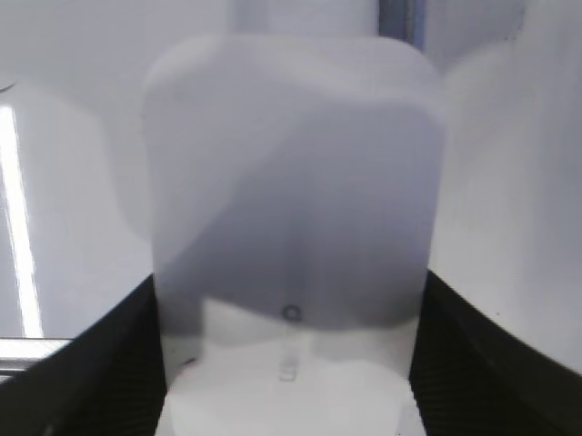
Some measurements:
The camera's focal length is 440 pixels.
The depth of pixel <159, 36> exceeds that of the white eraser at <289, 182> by 9.1 cm.
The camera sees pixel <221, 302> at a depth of 10.2 cm.
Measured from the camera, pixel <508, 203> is 20.5 cm away.
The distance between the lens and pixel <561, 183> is 20.3 cm.
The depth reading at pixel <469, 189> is 20.4 cm.
